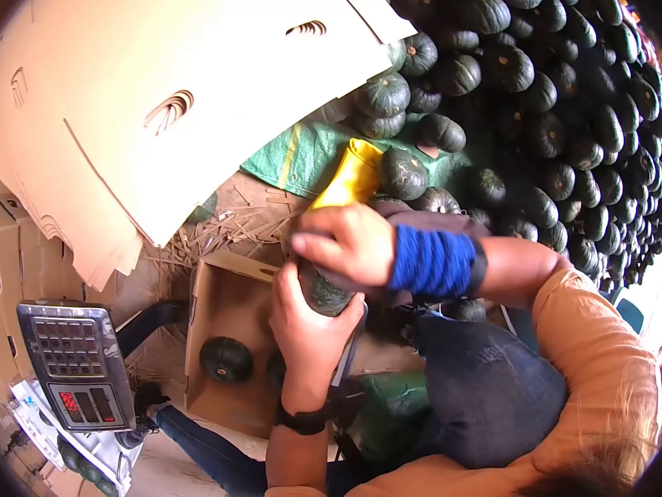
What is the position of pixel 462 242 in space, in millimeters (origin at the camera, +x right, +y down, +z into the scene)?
(131, -6, 230)

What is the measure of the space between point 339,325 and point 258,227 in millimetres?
320

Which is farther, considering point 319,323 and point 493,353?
point 319,323

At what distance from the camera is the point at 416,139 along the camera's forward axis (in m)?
0.457

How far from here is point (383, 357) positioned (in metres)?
0.568

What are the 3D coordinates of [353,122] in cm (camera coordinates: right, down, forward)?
(4.4, -23.9, 44.1)

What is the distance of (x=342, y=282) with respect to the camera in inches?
9.68

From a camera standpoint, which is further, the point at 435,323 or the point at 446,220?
the point at 446,220

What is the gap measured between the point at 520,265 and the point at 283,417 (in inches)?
12.12

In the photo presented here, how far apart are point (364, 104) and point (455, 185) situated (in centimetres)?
27.1

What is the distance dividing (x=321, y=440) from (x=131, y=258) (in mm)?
298

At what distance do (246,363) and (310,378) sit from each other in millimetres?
223

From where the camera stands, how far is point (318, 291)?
239 millimetres

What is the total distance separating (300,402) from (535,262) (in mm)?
296

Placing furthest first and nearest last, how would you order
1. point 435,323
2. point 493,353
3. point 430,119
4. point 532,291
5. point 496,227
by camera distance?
point 496,227
point 430,119
point 435,323
point 532,291
point 493,353

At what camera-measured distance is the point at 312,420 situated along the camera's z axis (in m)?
0.235

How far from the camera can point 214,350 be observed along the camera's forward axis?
0.380 meters

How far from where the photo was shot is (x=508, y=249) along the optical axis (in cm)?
23.0

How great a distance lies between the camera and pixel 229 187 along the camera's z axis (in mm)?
485

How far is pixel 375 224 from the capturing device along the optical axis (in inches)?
9.22

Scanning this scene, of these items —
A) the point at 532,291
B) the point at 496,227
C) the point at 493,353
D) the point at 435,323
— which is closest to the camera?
the point at 493,353

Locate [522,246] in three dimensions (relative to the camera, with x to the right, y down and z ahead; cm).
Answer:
(21.7, -0.1, 22.8)

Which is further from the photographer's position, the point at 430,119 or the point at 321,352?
the point at 430,119
